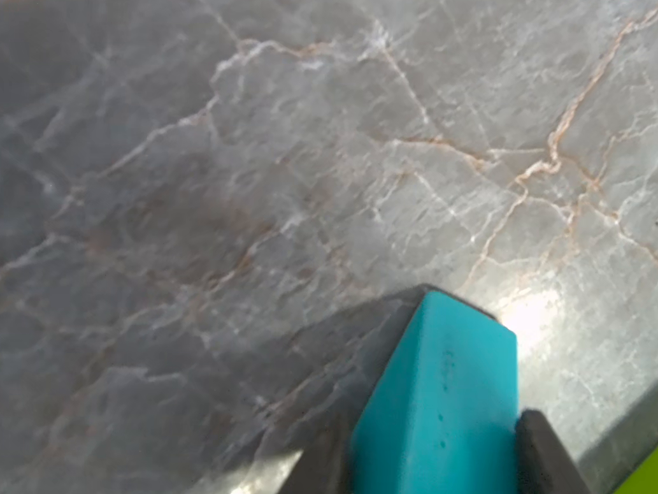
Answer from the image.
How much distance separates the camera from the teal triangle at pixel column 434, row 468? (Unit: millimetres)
About 80 mm.
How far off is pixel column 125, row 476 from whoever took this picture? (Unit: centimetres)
About 10.0 cm.
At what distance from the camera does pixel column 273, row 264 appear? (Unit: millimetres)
About 94 mm.
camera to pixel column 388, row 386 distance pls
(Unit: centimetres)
About 9.8 cm.
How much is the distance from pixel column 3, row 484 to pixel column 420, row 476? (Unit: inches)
About 2.9 in.
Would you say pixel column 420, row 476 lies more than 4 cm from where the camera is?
Yes.
